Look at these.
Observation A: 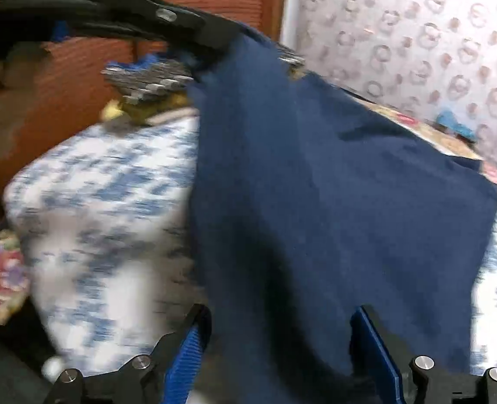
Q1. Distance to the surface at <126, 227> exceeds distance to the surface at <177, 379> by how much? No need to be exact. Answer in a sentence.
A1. The distance from the camera to the surface at <126, 227> exceeds that to the surface at <177, 379> by 14 cm.

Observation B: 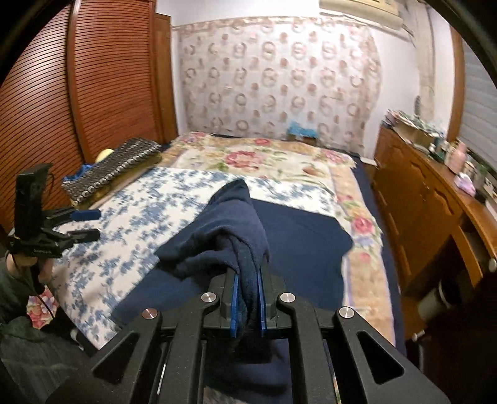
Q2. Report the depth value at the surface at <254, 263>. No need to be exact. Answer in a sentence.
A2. The estimated depth of the surface at <254, 263> from the camera is 11 cm.

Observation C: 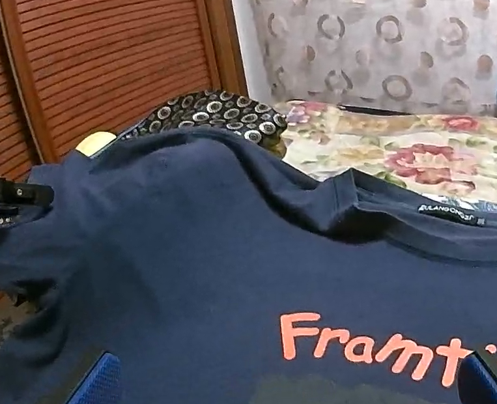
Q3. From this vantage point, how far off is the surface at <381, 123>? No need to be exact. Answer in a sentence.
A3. In this image, the depth of the surface at <381, 123> is roughly 129 cm.

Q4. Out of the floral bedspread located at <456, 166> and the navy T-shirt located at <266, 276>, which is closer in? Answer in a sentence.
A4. The nearer to the camera, of the floral bedspread located at <456, 166> and the navy T-shirt located at <266, 276>, is the navy T-shirt.

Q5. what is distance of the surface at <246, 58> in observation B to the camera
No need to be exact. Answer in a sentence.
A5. The surface at <246, 58> in observation B lies at roughly 154 cm from the camera.

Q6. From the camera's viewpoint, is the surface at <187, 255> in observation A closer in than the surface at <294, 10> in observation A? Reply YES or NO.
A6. YES

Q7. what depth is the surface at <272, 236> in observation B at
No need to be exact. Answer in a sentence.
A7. Measured from the camera, the surface at <272, 236> in observation B is 28 cm away.

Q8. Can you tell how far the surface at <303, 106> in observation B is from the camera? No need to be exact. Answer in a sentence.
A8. The camera sees the surface at <303, 106> in observation B at a depth of 172 cm.

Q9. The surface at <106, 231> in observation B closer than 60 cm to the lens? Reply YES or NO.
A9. YES

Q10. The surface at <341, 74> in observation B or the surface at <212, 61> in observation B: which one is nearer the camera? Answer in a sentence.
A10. Checking the surface at <341, 74> in observation B against the surface at <212, 61> in observation B, the one with less depth is the surface at <341, 74> in observation B.

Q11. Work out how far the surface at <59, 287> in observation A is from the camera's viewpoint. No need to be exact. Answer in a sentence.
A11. The surface at <59, 287> in observation A is at a depth of 16 cm.

